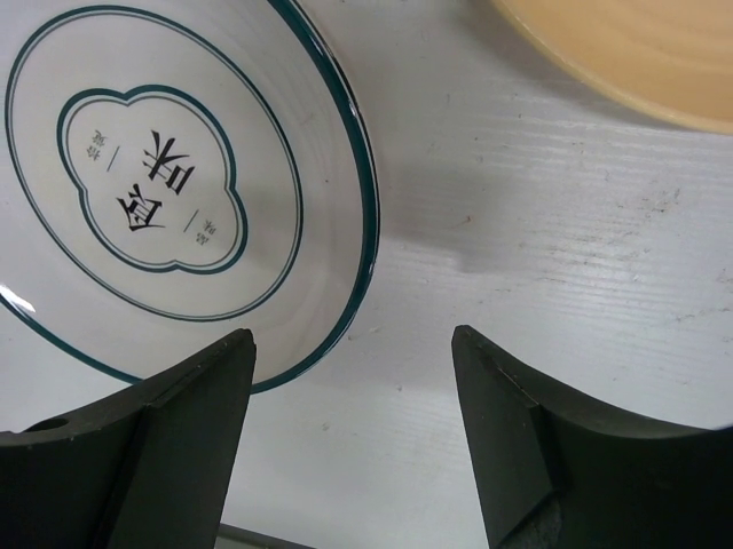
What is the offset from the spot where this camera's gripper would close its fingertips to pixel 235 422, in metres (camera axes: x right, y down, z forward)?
(-0.032, 0.022, -0.022)

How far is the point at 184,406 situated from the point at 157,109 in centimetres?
11.1

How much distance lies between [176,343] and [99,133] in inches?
3.84

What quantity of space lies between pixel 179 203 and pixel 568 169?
14.0 centimetres

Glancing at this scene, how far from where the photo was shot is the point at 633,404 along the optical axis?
0.605 ft

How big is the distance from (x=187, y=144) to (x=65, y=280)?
9.4cm

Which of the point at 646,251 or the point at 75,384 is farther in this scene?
the point at 75,384

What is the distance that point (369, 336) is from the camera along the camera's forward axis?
0.194 m

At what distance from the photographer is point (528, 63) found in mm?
131

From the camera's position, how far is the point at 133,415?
78 millimetres

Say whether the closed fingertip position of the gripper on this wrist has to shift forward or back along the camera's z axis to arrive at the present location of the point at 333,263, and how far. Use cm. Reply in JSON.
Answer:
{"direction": "forward", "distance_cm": 2.8}

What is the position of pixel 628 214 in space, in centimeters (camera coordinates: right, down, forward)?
(8.5, -2.1, 14.7)

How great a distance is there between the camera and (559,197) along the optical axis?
0.149 metres

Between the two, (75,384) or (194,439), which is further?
(75,384)

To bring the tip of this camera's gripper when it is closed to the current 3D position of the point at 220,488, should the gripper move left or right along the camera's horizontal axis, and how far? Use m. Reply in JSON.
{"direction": "left", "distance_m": 0.033}

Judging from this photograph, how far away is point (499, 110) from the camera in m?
0.139

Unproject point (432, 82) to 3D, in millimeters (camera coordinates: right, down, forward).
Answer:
(20, -60, 139)

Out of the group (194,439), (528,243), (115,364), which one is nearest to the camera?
(194,439)

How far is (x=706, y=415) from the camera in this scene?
0.180m

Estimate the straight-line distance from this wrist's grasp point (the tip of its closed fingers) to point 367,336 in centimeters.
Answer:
4.6

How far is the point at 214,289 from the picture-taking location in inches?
7.58

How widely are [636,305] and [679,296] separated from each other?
14 mm

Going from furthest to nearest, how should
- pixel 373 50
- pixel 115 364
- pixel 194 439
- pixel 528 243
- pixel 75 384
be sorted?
pixel 75 384, pixel 115 364, pixel 528 243, pixel 373 50, pixel 194 439

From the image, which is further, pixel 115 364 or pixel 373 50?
pixel 115 364

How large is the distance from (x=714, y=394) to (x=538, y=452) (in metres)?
0.147

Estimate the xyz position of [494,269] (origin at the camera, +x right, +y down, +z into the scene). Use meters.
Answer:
(0.046, -0.003, 0.167)

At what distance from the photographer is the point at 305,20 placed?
133 mm
